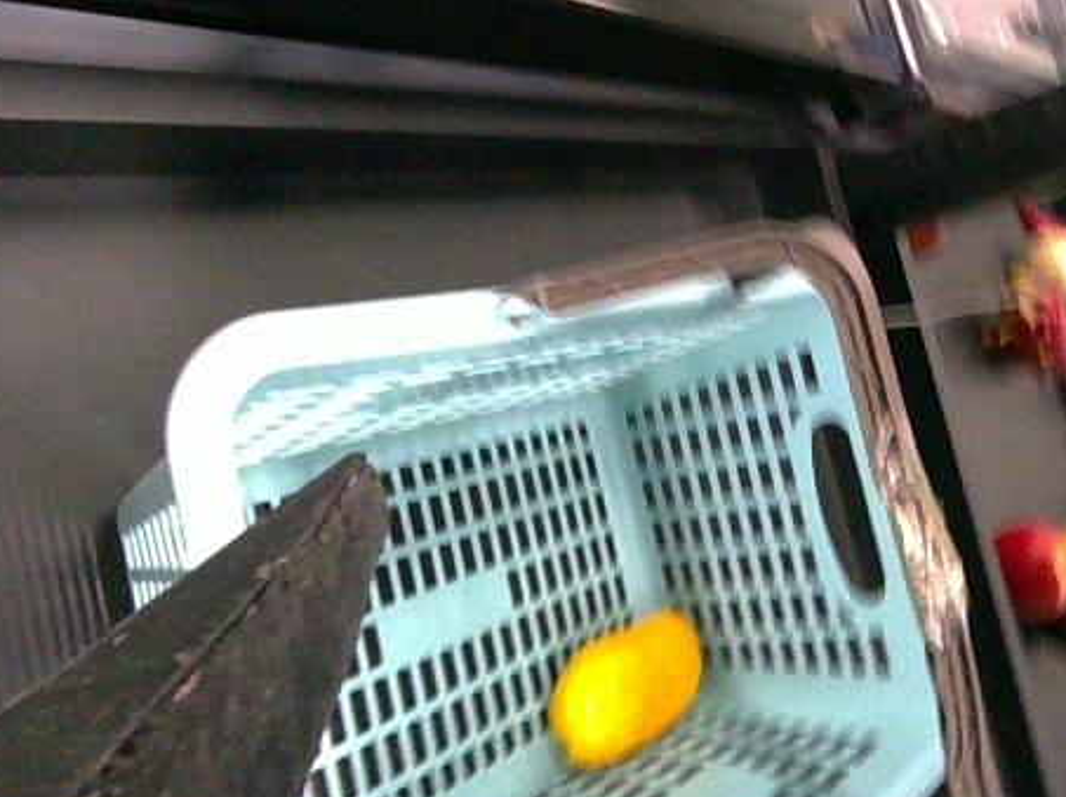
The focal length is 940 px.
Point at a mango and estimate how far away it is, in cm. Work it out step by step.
Pixel: (627, 687)
Edges: (552, 727), (703, 651)
Apparent size = √((703 - 552)² + (727 - 651)²) = 169 px
Physical size ≈ 10.4 cm
Distance = focal length · physical size / apparent size = 940 · 10.4 / 169 = 57.8 cm
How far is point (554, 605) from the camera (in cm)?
56.3
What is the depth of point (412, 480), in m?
0.53
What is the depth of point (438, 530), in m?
0.53
